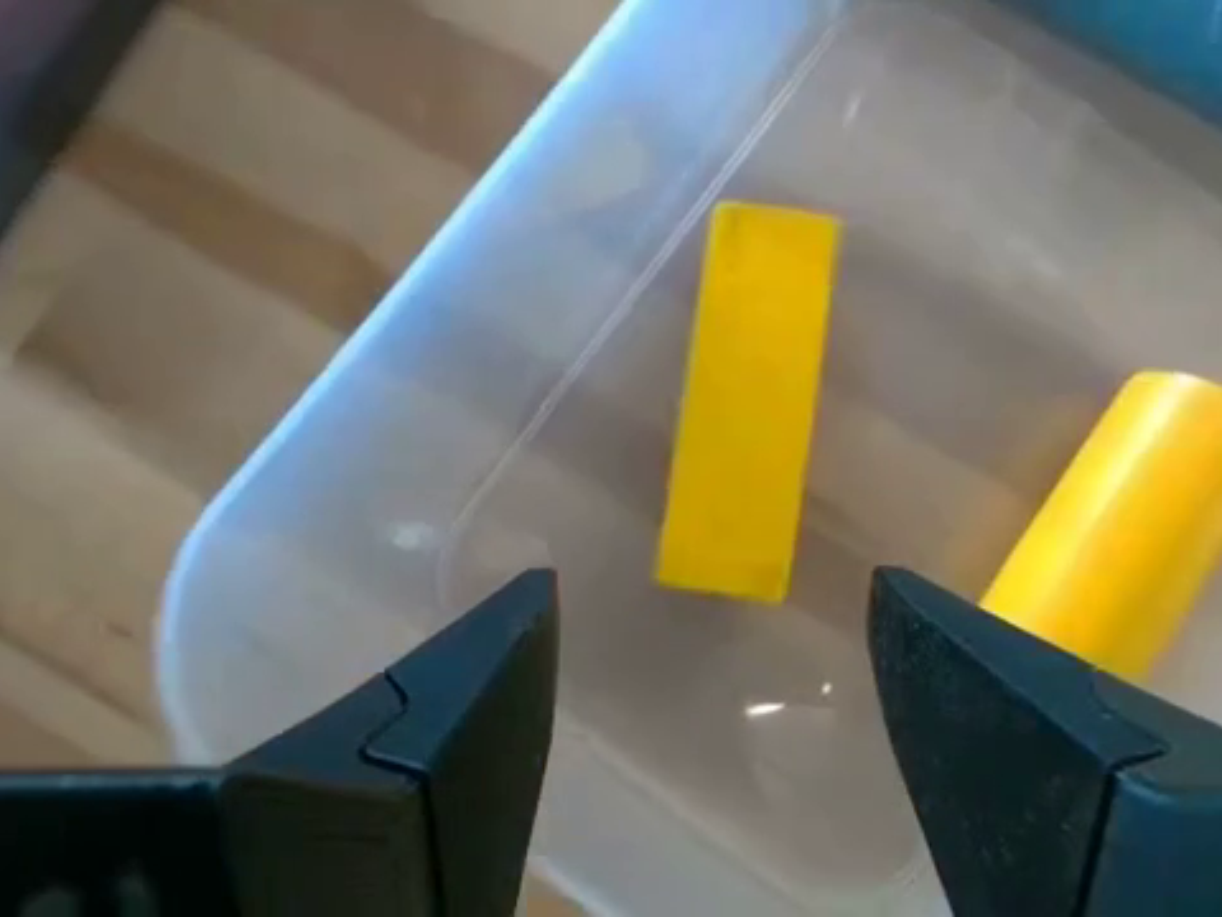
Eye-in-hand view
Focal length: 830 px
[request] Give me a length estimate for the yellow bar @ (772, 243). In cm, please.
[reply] 8 cm.
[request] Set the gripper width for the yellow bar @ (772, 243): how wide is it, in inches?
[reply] 1 in.
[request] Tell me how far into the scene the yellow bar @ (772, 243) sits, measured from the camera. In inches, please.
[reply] 6 in.
